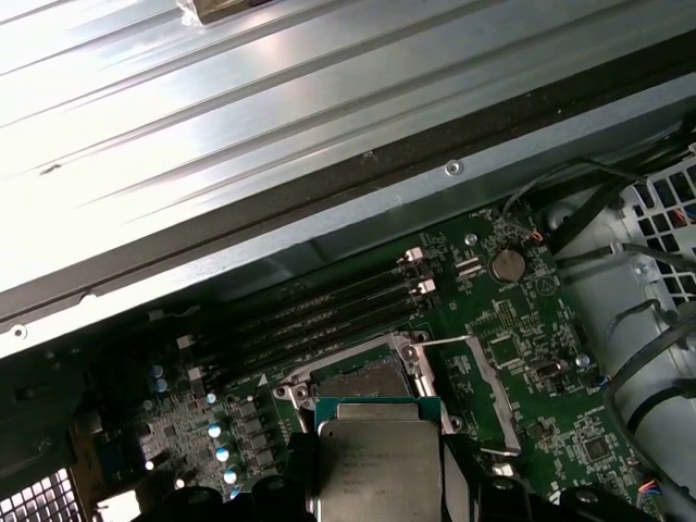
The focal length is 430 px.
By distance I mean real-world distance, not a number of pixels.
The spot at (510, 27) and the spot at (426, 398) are 11.2 inches apart.
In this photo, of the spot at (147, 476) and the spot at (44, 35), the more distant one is the spot at (44, 35).
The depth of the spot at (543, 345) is 10.5 inches.
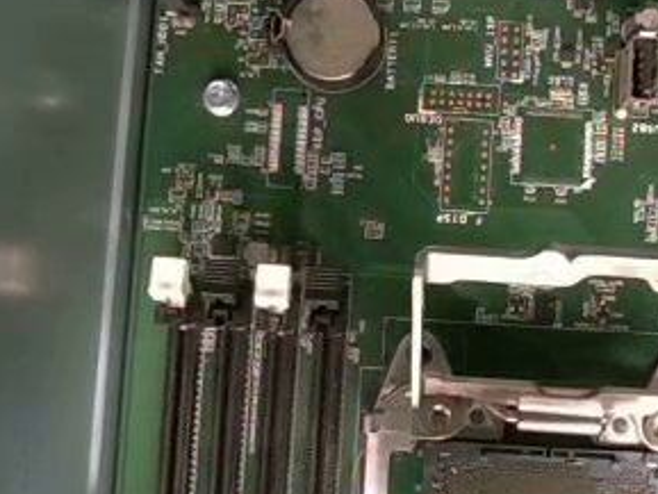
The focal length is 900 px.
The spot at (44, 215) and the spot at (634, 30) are 4.7 inches apart.
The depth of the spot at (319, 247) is 7.7 inches.
